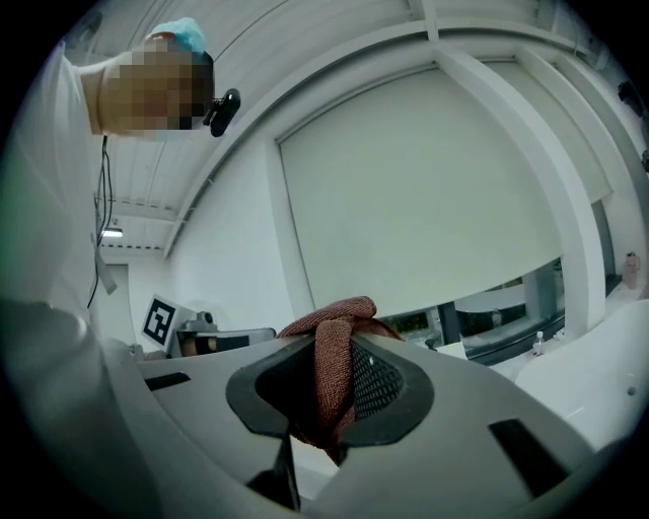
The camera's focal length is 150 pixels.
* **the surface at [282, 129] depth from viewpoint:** 112.1 cm.
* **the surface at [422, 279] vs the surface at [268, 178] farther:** The surface at [268, 178].
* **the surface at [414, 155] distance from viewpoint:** 69.2 cm.
